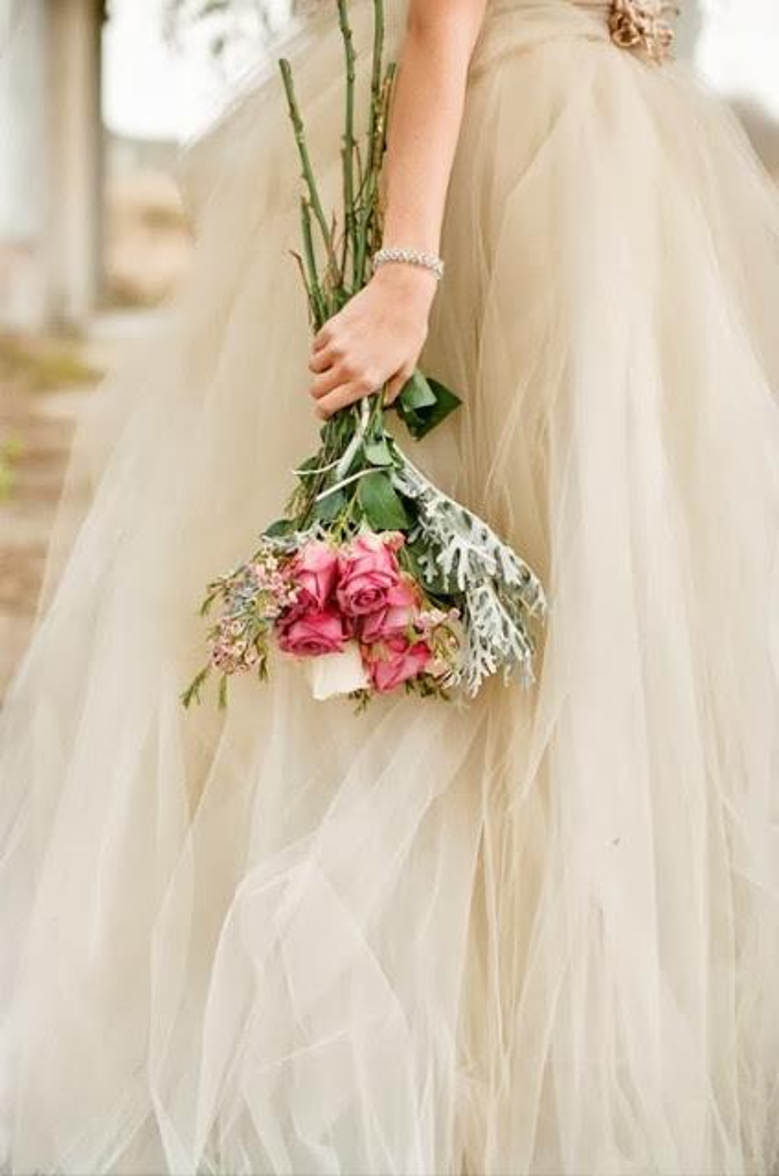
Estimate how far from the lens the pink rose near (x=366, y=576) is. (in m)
1.69 metres
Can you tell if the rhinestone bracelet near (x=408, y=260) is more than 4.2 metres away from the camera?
No
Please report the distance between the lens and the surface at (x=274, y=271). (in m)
1.99 metres
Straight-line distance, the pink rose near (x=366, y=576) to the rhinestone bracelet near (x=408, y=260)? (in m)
0.30 metres
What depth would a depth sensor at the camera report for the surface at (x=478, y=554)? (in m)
1.75 metres
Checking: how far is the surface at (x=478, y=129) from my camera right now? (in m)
1.91 metres
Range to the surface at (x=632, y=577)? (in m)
1.83 metres
